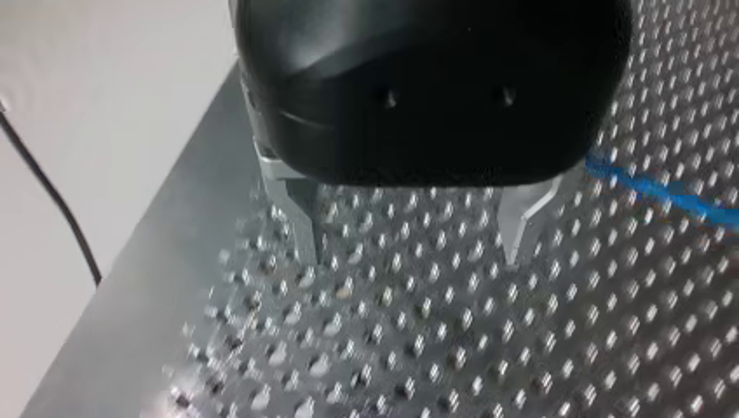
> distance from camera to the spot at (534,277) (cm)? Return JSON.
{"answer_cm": 27.4}
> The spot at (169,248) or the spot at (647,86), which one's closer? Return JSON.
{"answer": "spot at (169,248)"}
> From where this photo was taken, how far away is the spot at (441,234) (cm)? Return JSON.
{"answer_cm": 28.4}
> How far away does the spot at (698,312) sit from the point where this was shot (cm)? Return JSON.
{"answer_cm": 27.1}
